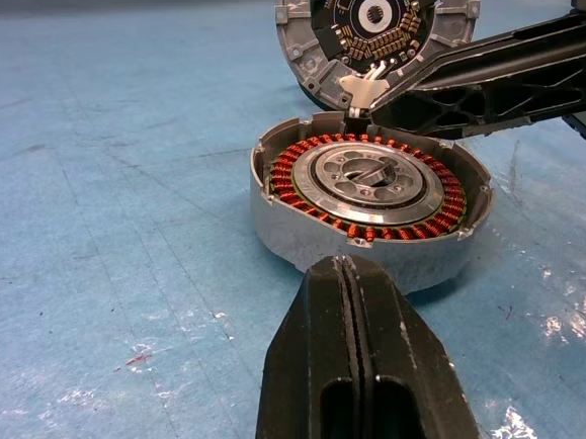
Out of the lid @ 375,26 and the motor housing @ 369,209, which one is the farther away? lid
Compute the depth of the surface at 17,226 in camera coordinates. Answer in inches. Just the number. 6.2
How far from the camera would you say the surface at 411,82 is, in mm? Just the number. 128
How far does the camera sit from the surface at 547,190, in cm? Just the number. 20.5
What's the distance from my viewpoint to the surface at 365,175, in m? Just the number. 0.153
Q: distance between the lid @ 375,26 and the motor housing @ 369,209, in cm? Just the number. 9.4
